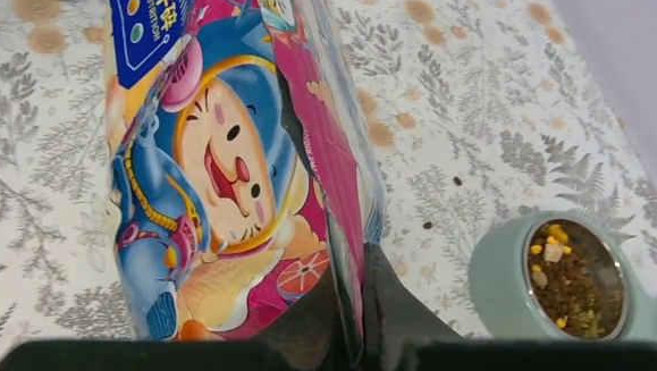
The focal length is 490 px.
Input: Is the spot at (52, 184) less than 75 cm out from the lens? Return a boolean.
Output: true
Input: Depth difference? the spot at (532, 53) vs. the spot at (179, 287). Reply in plain English.
Output: The gap is 42.5 cm.
Input: Compare the depth of the spot at (540, 159) and the spot at (390, 219). Which is farther? Reply in plain English.
Output: Looks like the spot at (540, 159).
Input: Assess if the spot at (412, 50) is at a larger distance from the camera than the spot at (78, 25). Return a boolean.
Output: true
Input: What's the 3D distance the spot at (179, 287) to the spot at (52, 184)? Reply in plain English.
Output: I'd say 23.6 cm.
